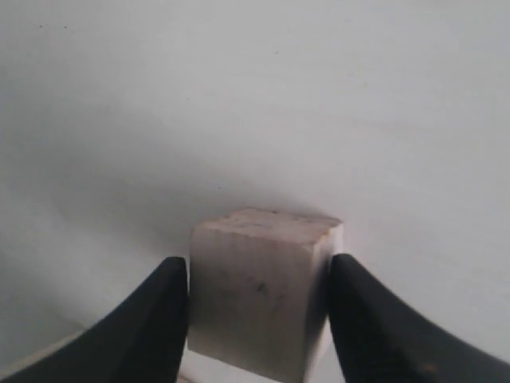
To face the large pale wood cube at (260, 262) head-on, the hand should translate 0.000 m right and 0.015 m up.
